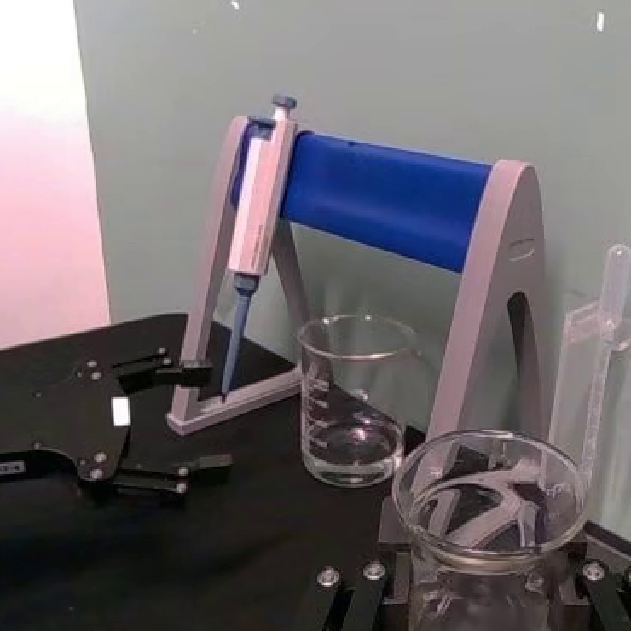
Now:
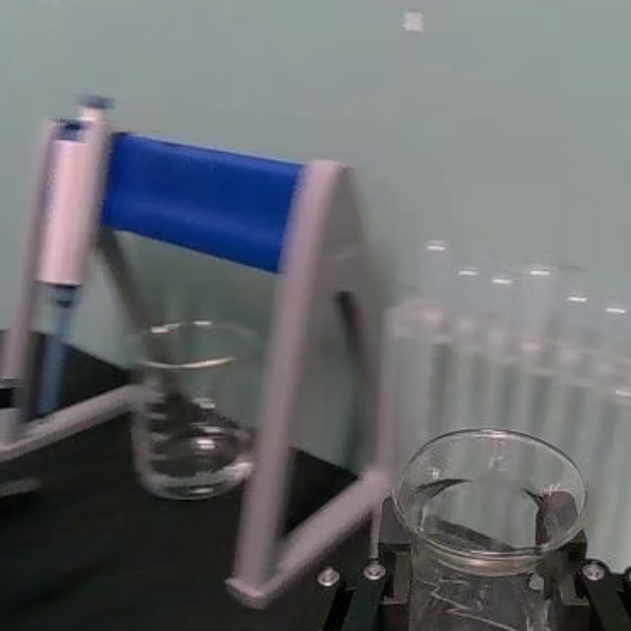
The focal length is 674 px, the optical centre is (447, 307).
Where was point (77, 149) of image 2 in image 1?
[264, 146]
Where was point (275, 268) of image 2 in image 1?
[459, 266]
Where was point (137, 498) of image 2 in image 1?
[303, 480]
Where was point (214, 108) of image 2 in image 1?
[387, 108]
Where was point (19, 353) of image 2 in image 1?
[204, 335]
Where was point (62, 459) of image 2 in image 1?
[233, 438]
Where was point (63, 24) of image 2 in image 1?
[249, 30]
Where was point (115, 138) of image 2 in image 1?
[298, 137]
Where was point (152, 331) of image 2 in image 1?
[319, 321]
